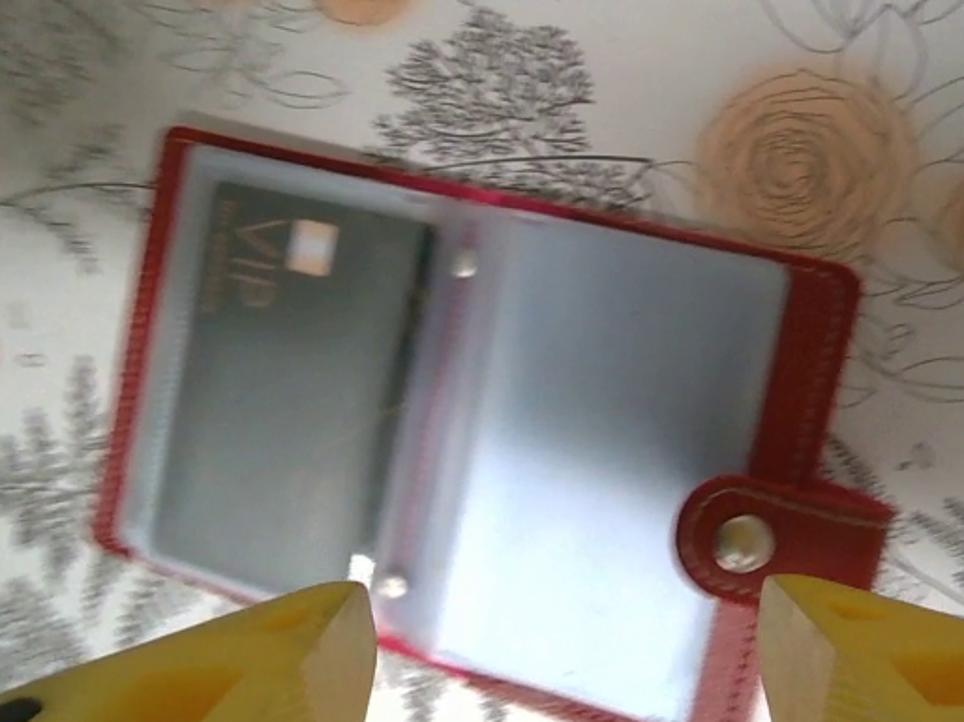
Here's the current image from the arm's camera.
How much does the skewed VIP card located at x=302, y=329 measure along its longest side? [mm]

90 millimeters

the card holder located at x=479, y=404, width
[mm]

104 millimeters

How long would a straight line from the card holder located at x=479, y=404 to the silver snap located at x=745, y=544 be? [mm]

63 millimeters

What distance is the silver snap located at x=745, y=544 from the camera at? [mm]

127 millimeters

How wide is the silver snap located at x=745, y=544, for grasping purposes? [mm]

10 millimeters

